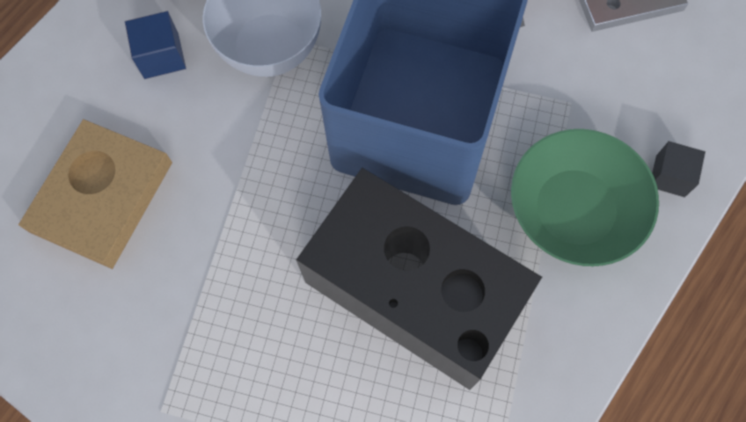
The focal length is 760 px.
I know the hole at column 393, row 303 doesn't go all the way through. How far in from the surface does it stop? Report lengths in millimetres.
12

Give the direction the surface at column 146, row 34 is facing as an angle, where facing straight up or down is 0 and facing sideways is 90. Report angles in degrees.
0

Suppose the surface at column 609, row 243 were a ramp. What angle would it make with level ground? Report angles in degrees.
41

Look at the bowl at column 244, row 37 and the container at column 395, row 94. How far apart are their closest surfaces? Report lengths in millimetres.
35

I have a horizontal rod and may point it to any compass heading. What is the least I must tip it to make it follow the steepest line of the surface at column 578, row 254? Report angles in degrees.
44

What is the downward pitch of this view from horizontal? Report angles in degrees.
71

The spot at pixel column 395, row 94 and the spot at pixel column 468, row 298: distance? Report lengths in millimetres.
201

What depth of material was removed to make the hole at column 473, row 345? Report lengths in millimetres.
38

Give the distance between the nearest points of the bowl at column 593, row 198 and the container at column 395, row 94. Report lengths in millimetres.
28

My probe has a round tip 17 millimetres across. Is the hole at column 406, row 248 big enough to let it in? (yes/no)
Yes

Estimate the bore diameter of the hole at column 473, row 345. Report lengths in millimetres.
21

